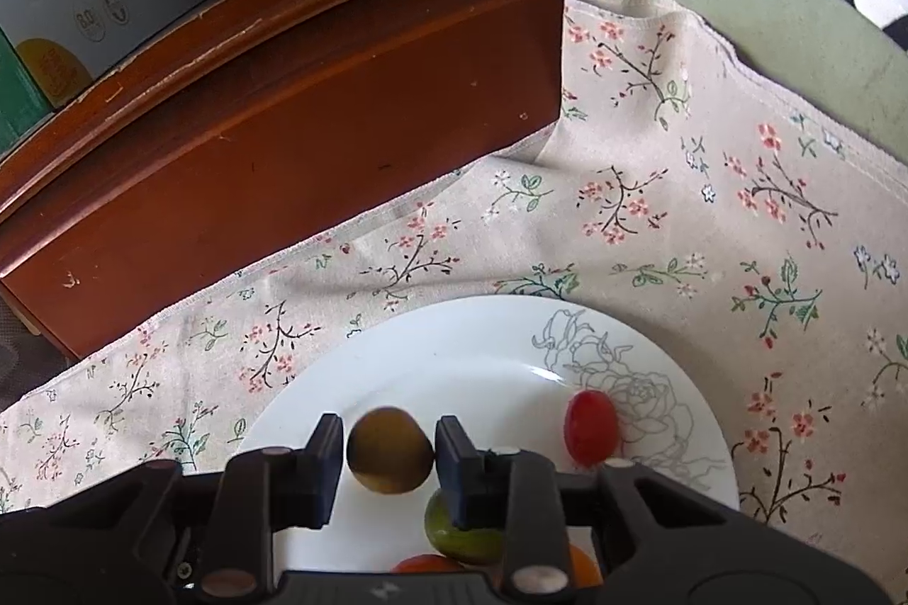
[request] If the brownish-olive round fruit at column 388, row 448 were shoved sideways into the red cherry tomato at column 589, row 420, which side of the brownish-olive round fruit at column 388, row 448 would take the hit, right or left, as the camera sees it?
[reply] Right.
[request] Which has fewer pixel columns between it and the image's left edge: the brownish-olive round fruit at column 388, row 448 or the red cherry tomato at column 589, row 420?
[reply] The brownish-olive round fruit.
